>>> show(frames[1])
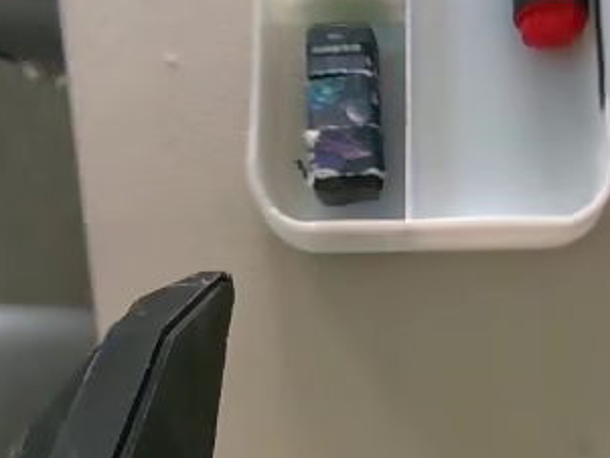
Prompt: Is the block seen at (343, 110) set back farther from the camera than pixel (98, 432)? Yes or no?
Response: yes

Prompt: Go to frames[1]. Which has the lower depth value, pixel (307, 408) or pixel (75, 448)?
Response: pixel (75, 448)

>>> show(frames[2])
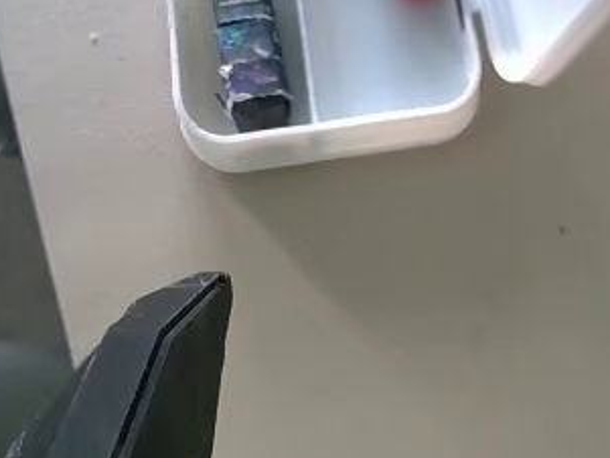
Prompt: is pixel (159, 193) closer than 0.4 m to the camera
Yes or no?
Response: yes

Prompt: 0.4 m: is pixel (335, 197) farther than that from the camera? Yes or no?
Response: no

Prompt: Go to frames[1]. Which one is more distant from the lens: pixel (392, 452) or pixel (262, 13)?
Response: pixel (262, 13)

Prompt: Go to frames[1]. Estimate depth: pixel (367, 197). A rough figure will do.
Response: 0.20 m

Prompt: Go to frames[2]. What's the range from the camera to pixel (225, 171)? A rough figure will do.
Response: 0.23 m

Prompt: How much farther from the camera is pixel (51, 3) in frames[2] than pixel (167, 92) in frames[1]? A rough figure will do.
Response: 0.05 m

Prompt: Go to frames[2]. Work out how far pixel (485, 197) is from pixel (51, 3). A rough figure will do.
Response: 0.15 m

